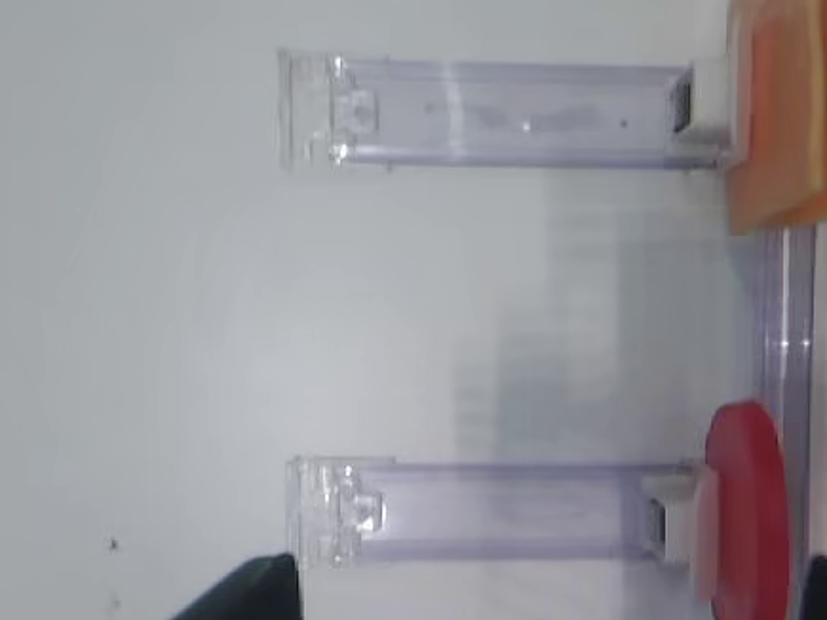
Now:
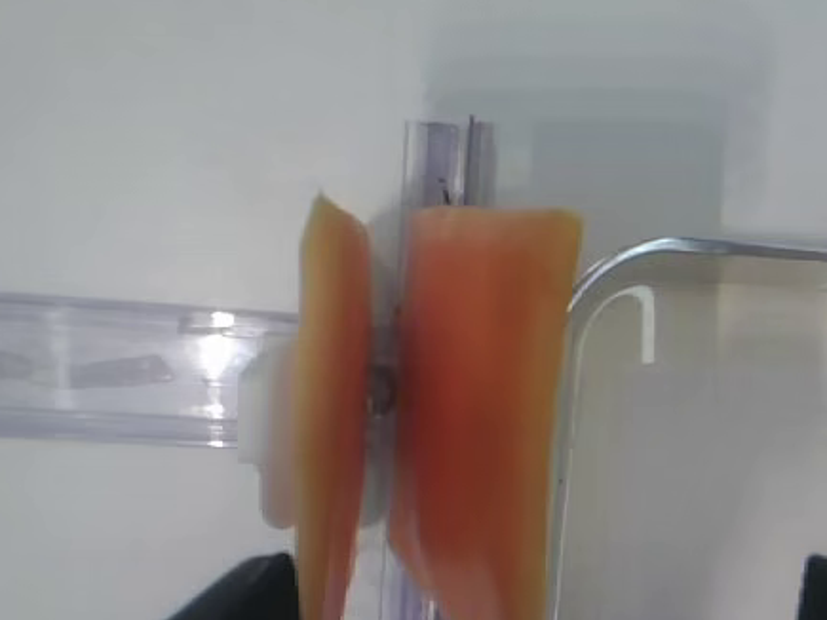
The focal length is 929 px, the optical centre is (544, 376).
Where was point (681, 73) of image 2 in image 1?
out of view
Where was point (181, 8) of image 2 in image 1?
out of view
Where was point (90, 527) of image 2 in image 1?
[539, 240]
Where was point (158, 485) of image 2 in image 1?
[585, 207]
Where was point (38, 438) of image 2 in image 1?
[505, 174]
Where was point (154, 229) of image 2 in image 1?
[583, 18]
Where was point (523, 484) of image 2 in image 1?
out of view
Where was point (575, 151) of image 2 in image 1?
out of view
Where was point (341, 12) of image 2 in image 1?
out of view
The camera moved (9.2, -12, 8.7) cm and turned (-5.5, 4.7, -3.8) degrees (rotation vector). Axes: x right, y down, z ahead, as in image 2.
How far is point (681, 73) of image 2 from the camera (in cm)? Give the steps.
Same point in image 1: out of view, so can't triangulate
Estimated depth ≈ 23.5 cm
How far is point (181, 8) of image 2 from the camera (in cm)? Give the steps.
Same point in image 1: out of view, so can't triangulate
Estimated depth ≈ 22.0 cm
